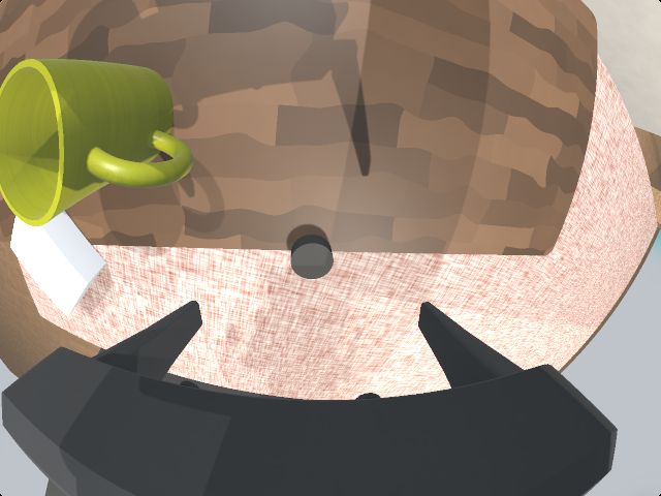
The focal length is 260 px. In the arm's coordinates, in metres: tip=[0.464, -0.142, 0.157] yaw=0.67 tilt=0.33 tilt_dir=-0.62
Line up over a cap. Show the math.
Cap: pixel (311, 256)
Where the gripper would land: (303, 250)
Offset right in the picture ≈ 0.005 m
Offset up in the picture ≈ -0.005 m
Picture right, in the arm's axes = (cos(yaw), sin(yaw)) = (cos(0.67), sin(0.67)) = (0.784, 0.621)
Picture up, in the arm's axes = (-sin(yaw), cos(yaw)) = (-0.621, 0.784)
Move = offset right · picture right + offset up · picture up = 0.005 · (0.784, 0.621) + (-0.005) · (-0.621, 0.784) = (0.007, -0.001) m
Target = tip + move = (0.464, -0.142) + (0.007, -0.001) = (0.471, -0.143) m
Distance to move = √(0.007² + (-0.001)²) = 0.007 m
Lined up to begin with (within 0.02 m)? 0.007 < 0.02, so yes
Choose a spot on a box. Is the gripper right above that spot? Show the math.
Box: pixel (58, 258)
Where the gripper would land: (303, 250)
Offset right in the picture ≈ -0.206 m
Offset up in the picture ≈ 0.017 m, after correcting for the viewing angle (in raw pixels, the point is below the landing spot)
Picture right, in the arm's axes = (cos(yaw), sin(yaw)) = (cos(0.67), sin(0.67)) = (0.784, 0.621)
Picture up, in the arm's axes = (-sin(yaw), cos(yaw)) = (-0.621, 0.784)
Move = offset right · picture right + offset up · picture up = -0.206 · (0.784, 0.621) + 0.017 · (-0.621, 0.784) = (-0.172, -0.115) m
Target = tip + move = (0.464, -0.142) + (-0.172, -0.115) = (0.292, -0.257) m
Distance to move = √((-0.172)² + (-0.115)²) = 0.207 m
Lined up (within 0.02 m)? 0.207 ≥ 0.02, so no
